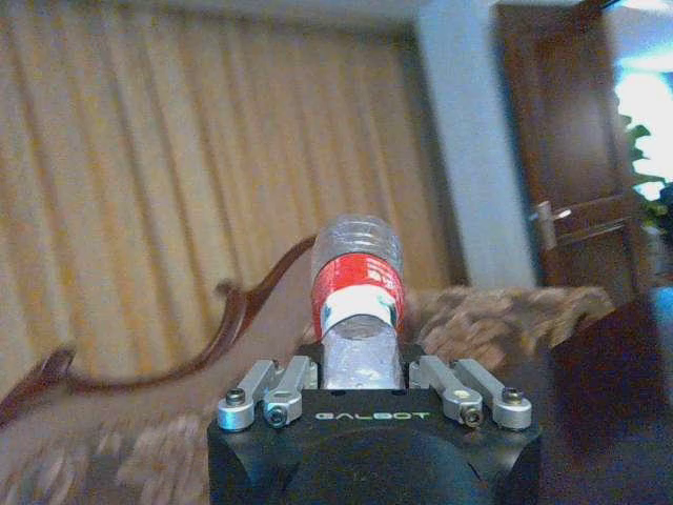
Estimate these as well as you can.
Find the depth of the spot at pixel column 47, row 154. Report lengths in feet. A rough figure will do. 5
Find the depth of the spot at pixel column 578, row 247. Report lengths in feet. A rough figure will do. 7
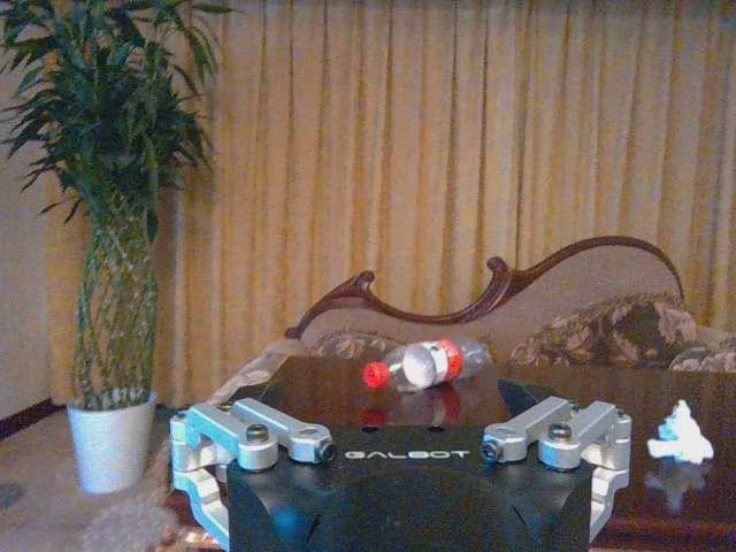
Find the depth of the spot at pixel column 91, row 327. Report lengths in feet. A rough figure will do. 6
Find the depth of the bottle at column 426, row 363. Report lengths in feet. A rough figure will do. 2
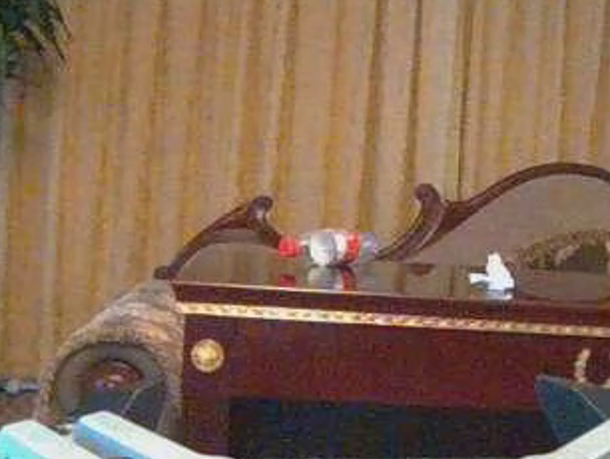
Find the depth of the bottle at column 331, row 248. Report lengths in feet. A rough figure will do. 4
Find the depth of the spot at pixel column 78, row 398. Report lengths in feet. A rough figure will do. 6
